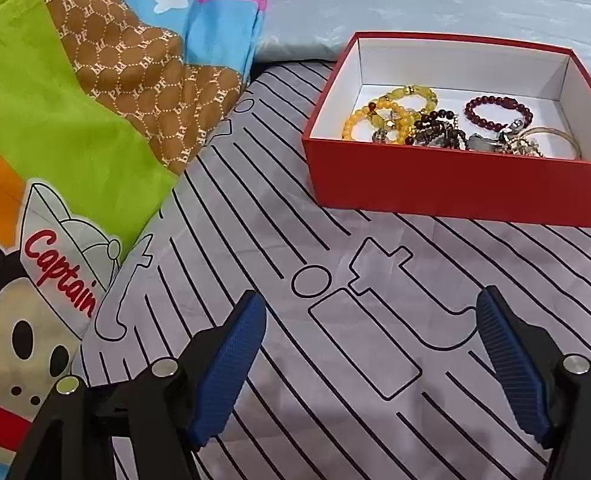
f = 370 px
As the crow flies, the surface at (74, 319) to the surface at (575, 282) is 37 cm.
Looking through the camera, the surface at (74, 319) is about 26 cm away.
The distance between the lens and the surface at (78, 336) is 26 cm.
